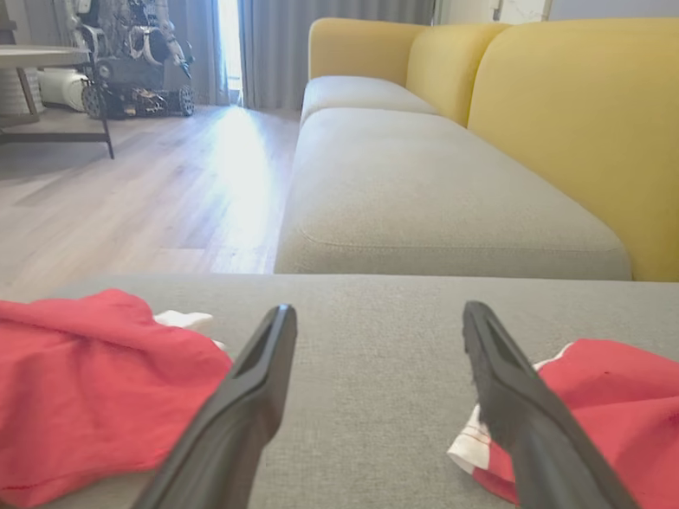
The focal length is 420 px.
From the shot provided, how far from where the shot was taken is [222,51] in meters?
3.498

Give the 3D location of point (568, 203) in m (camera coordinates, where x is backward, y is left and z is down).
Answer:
(-0.763, -0.428, -0.096)

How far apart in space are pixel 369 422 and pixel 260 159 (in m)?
2.120

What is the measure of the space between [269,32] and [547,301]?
3595mm

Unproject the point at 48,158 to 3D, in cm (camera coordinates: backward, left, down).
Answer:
(-205.6, 134.1, -44.0)

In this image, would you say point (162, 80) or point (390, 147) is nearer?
point (390, 147)

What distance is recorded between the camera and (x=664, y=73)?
651 mm

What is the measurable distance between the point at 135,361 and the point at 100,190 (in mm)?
1702

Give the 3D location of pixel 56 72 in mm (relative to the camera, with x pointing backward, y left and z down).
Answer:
(-3035, 1914, -1237)

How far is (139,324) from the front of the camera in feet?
0.901

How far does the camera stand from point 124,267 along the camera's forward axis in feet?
3.901

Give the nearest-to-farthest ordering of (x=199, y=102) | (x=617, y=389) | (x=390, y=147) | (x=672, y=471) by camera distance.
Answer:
(x=672, y=471)
(x=617, y=389)
(x=390, y=147)
(x=199, y=102)

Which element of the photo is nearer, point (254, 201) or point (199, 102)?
point (254, 201)

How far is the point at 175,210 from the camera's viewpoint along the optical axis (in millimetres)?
1578

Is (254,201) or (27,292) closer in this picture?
(27,292)

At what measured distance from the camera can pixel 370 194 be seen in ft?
2.335

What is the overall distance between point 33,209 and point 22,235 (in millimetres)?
214

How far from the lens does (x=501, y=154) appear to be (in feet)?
3.453

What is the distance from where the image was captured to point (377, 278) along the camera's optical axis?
446mm

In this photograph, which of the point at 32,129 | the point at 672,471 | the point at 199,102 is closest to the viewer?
the point at 672,471

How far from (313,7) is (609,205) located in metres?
3.261

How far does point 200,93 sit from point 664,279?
11.808 feet

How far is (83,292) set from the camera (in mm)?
414
